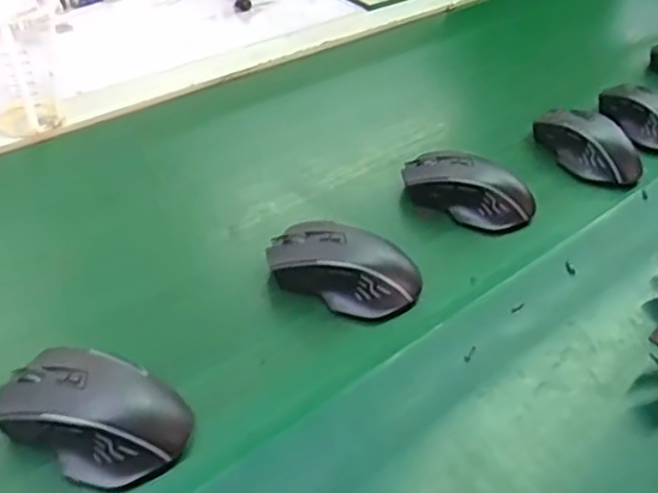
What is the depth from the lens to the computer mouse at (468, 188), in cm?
62.0
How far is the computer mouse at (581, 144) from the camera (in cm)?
69.1
